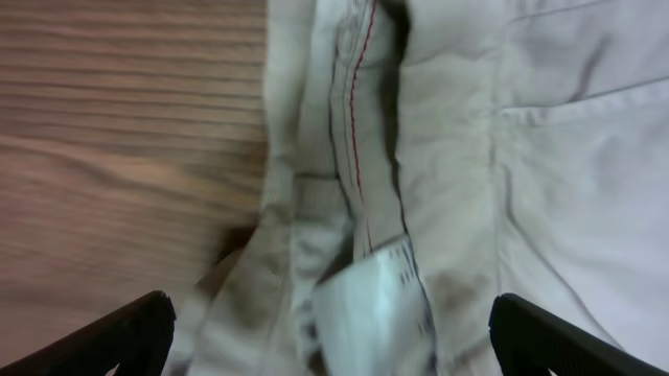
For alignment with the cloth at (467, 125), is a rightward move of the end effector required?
Yes
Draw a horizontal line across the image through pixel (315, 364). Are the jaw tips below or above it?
Above
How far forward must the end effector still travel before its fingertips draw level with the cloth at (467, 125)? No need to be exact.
Roughly 3 in
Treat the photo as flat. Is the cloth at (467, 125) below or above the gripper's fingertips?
Above
